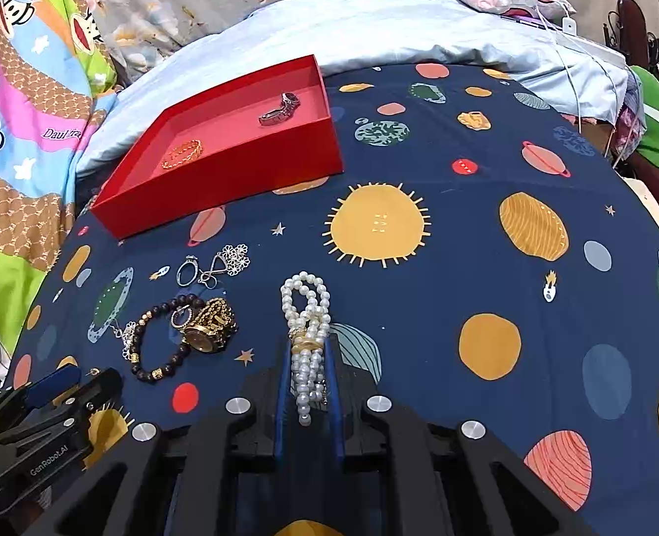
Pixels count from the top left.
What's the depth to the spot at <406, 155>?

23.5 centimeters

How far is the spot at <325, 532> from me, looking through this camera?

9.9 centimeters

What's the range from the camera to the spot at <185, 205>?

24.3 centimeters

